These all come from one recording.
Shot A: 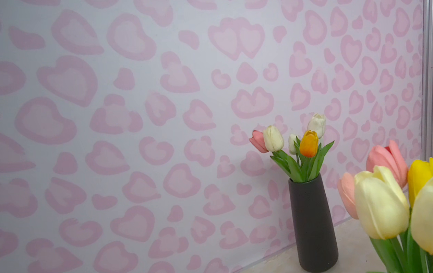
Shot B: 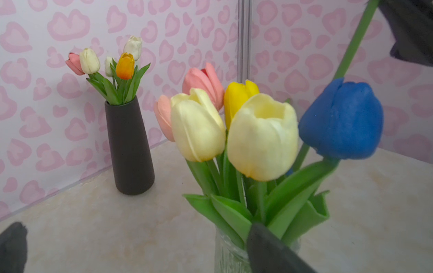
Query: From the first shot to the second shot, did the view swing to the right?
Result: yes
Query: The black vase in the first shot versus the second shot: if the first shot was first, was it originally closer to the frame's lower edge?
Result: yes
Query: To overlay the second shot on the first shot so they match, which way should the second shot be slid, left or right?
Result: right
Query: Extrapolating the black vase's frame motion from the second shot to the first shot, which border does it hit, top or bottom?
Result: bottom
